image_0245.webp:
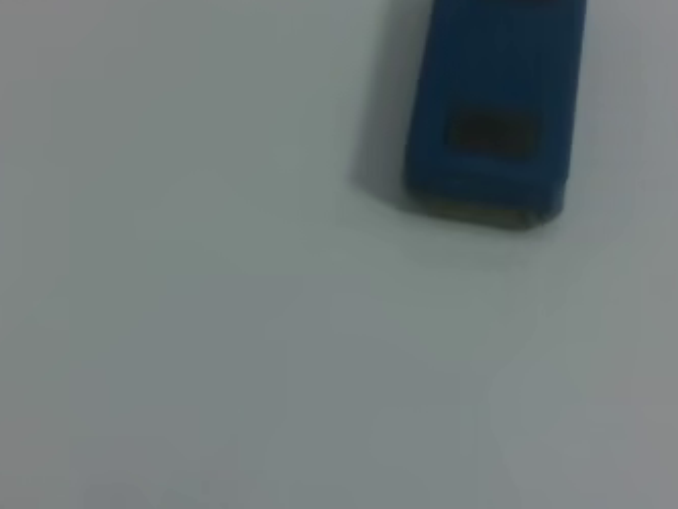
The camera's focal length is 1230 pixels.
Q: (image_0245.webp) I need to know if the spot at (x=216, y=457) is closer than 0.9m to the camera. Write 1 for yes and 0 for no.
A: 1
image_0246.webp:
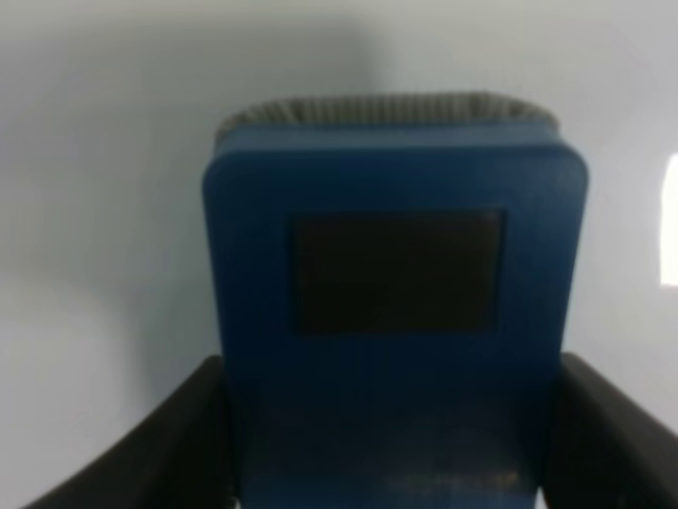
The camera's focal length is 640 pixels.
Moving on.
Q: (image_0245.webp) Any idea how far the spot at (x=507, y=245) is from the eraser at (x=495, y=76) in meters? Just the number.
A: 0.059
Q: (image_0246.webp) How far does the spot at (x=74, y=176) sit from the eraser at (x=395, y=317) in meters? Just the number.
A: 0.077
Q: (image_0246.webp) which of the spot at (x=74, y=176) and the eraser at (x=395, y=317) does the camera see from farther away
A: spot at (x=74, y=176)
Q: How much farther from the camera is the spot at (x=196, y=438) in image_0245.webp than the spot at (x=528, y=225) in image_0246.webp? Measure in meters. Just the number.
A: 0.309
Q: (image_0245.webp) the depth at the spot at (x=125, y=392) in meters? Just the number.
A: 0.407
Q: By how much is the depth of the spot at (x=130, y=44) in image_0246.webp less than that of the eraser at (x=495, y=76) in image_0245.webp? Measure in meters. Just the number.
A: 0.304
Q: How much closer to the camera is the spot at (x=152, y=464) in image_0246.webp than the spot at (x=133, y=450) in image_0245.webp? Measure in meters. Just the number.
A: 0.317
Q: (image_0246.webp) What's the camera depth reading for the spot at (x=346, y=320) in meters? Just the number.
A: 0.096
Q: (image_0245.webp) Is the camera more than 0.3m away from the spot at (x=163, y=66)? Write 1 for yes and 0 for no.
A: 1
